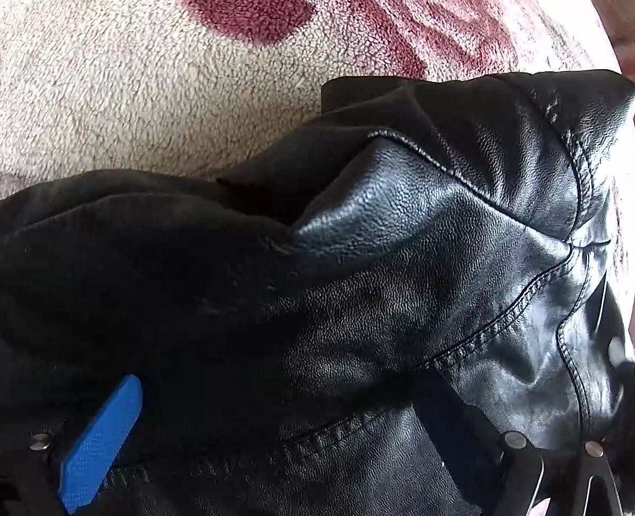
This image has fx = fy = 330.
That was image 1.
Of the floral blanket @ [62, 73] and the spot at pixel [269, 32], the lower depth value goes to the floral blanket @ [62, 73].
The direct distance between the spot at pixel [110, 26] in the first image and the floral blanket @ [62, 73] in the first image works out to 2 in.
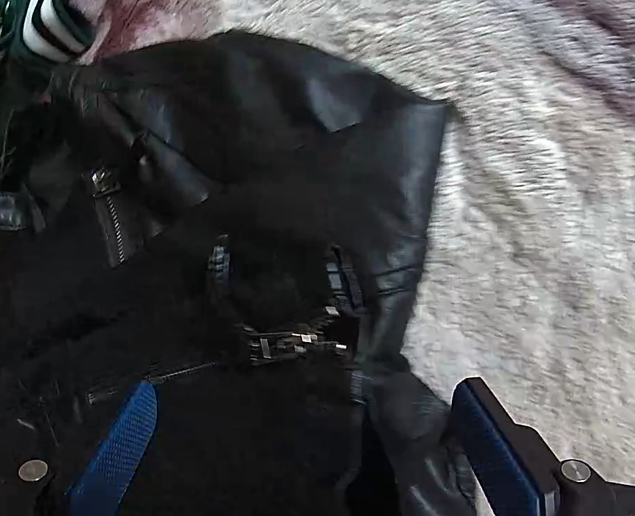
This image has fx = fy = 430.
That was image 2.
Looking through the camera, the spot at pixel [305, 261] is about 6 in away.
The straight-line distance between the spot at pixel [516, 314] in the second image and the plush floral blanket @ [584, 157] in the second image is 3 in.
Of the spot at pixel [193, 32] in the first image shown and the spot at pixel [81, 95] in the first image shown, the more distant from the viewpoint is the spot at pixel [193, 32] in the first image shown.
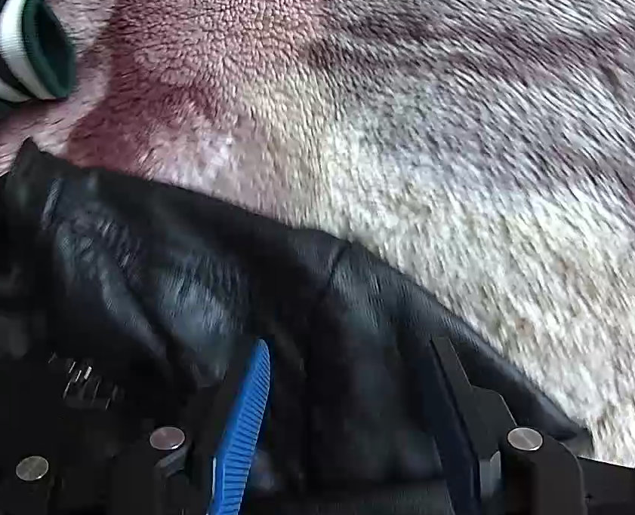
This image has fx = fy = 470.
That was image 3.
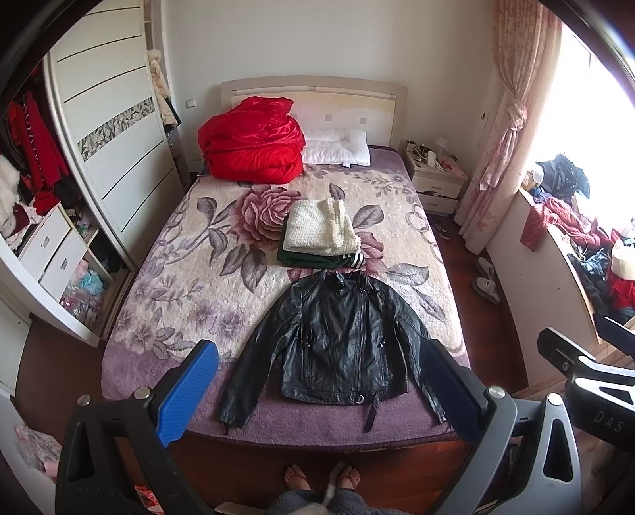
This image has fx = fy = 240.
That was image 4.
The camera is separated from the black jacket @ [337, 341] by 26 in.
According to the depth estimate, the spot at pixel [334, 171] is 49 in from the camera.
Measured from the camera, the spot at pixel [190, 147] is 63 in away.
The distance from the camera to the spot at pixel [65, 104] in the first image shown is 6 in.
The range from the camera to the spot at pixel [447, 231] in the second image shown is 7 in.
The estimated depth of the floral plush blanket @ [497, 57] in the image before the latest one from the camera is 6 in.
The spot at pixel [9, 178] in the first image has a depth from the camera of 6 in.
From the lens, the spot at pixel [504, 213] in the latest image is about 44 in away.
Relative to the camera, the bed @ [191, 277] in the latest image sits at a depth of 31 in.
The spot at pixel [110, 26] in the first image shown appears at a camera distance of 6 in.
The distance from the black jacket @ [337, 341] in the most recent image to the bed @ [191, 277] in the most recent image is 22 in.
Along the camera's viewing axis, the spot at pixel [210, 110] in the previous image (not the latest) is 7 in out.
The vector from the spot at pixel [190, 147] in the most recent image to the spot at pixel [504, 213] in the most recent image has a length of 91 in.
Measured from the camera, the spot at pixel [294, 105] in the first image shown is 8 in away.
